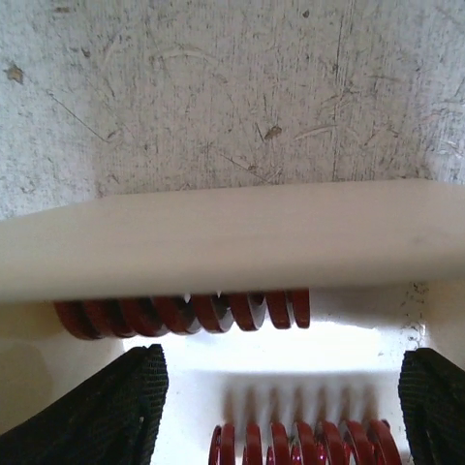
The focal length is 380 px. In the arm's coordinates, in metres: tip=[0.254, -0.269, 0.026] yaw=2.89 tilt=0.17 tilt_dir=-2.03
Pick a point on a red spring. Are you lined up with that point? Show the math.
Red spring: pixel (301, 444)
Spot straight below the gripper: (285, 331)
Offset right in the picture ≈ 0.003 m
Offset up in the picture ≈ -0.025 m
Picture right, in the arm's axes = (cos(yaw), sin(yaw)) = (cos(2.89), sin(2.89)) = (-0.969, 0.249)
Picture up, in the arm's axes = (-sin(yaw), cos(yaw)) = (-0.249, -0.969)
Move = offset right × picture right + offset up × picture up = 0.003 × (-0.969, 0.249) + (-0.025) × (-0.249, -0.969) = (0.003, 0.025) m
Goal = tip + move = (0.254, -0.269) + (0.003, 0.025) = (0.257, -0.244) m
Length of the move = √(0.003² + 0.025²) = 0.025 m
Lined up (within 0.02 m)? 0.025 ≥ 0.02, so no
